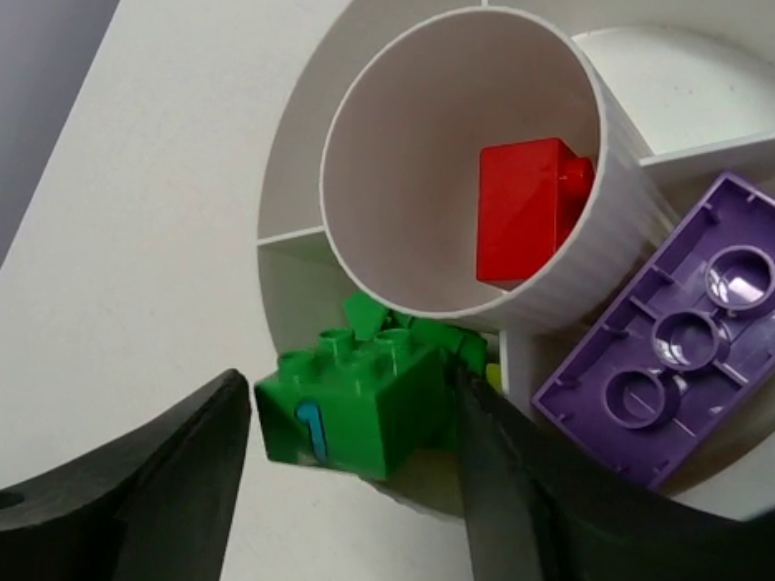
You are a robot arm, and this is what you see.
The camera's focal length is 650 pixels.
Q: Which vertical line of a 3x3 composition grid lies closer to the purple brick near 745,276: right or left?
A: right
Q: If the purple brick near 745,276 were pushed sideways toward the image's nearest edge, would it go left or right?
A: right
